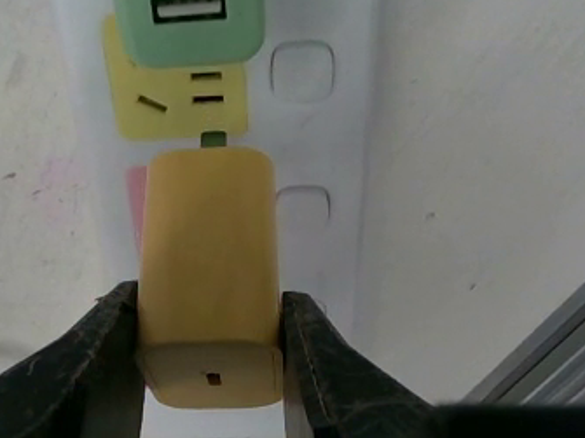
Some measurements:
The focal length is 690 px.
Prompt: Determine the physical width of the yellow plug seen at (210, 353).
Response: 26 millimeters.

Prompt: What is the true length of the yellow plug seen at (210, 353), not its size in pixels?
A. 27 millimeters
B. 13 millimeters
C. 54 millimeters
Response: C. 54 millimeters

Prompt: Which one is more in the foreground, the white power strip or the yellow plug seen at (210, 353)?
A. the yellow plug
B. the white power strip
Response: A. the yellow plug

